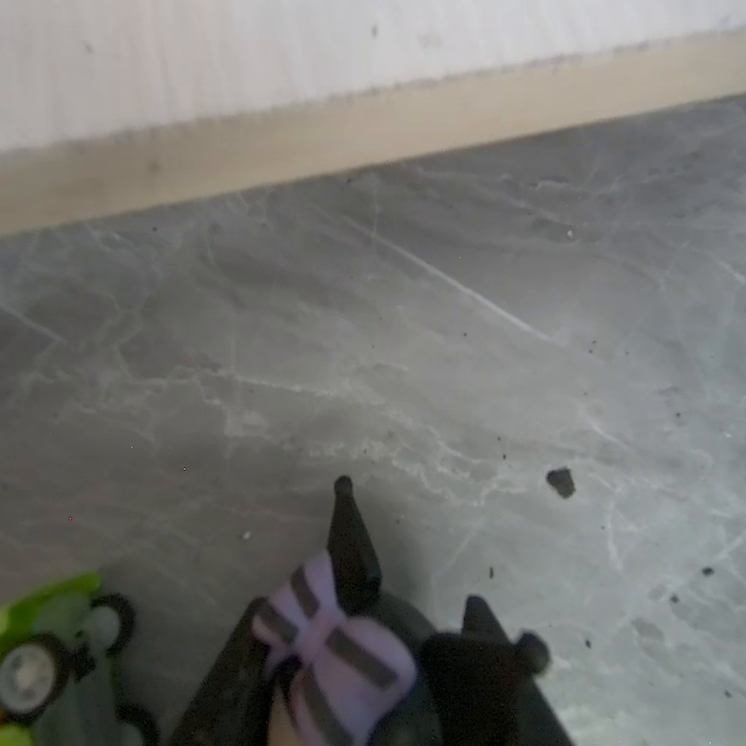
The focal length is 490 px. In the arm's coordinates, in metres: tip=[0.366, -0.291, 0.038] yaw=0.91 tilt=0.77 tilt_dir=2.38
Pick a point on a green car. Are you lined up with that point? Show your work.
Green car: at (12, 720)
Spot straight below the gripper: (364, 629)
Offset right in the picture ~ -0.059 m
Offset up in the picture ~ -0.010 m
Picture right, in the arm's axes = (cos(yaw), sin(yaw)) = (cos(0.91), sin(0.91)) = (0.614, 0.790)
Picture up, in the arm's axes = (-sin(yaw), cos(yaw)) = (-0.790, 0.614)
Move = offset right * picture right + offset up * picture up = -0.059 * (0.614, 0.790) + (-0.010) * (-0.790, 0.614) = (-0.028, -0.053) m
Goal = tip + move = (0.366, -0.291) + (-0.028, -0.053) = (0.338, -0.344) m
Length of the move = sqrt((-0.028)**2 + (-0.053)**2) = 0.060 m
Lined up (within 0.02 m)? 0.060 >= 0.02, so no
